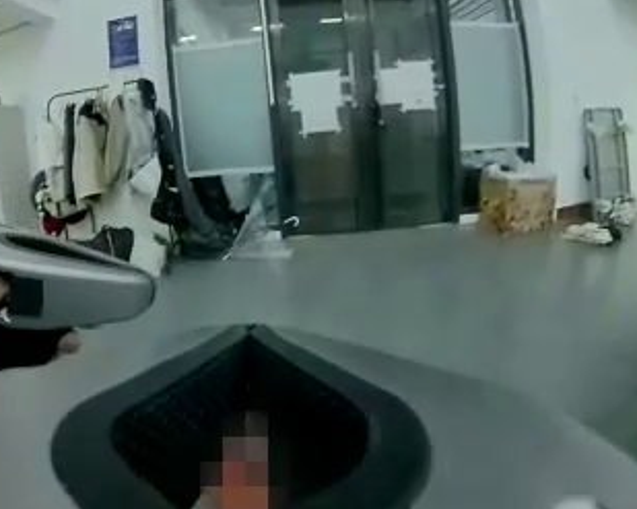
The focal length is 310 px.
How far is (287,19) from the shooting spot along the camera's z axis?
7.134 feet

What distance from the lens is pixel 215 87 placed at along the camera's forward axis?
2364mm

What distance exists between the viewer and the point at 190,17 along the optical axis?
207.6 cm

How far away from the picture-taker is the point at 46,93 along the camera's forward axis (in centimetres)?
187.4

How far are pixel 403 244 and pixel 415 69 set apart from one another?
1.568 metres

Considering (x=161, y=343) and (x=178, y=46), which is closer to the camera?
(x=161, y=343)

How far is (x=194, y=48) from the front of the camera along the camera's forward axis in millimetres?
2196

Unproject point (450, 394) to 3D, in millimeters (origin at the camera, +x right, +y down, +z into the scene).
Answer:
(520, 561, 1227)

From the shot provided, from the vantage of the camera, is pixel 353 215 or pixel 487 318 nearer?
pixel 487 318

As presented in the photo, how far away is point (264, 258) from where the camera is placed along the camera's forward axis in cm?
252.7

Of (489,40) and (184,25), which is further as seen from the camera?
(489,40)

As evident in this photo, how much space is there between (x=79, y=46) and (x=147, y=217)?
167.9cm

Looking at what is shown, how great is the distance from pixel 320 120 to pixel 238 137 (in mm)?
762

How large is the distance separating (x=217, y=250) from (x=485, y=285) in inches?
78.59

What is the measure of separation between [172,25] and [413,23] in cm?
224.5

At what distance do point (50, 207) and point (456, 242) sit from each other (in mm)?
3369

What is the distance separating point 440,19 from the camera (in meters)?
2.287

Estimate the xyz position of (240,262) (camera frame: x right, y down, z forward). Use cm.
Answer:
(-61.6, 7.8, 245.4)

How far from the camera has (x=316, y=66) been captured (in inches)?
93.44

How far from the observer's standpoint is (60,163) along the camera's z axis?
6.286 feet

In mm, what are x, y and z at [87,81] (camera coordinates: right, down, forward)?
(-1953, -1392, 1899)
